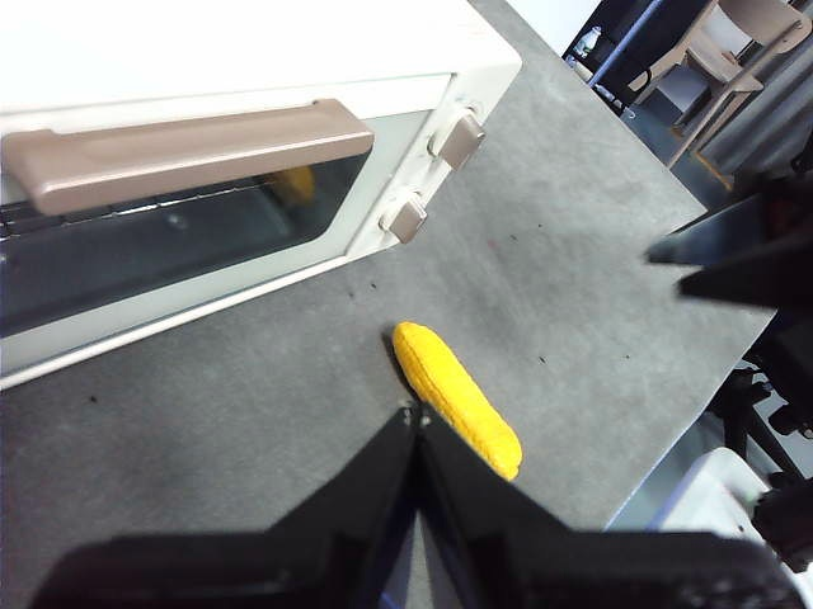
**Relative to the hand, does the corn fall on the left or right?**
right

**Measure the sideways offset of the oven from the jaws. (in inches)**
2.4 inches to the left

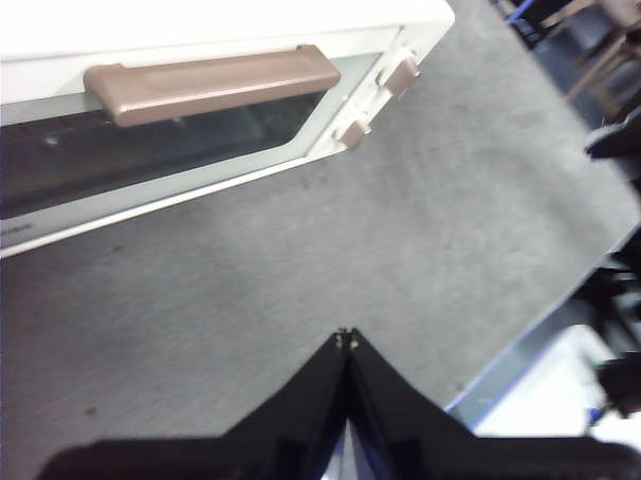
**Relative to the hand, does the oven fall on the left or right?**
left

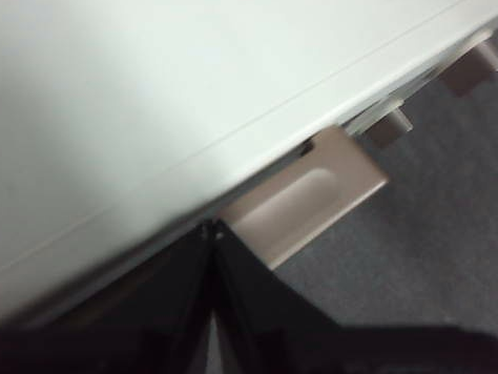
**Relative to the hand, does the bar handle fall on the left or right?**
right

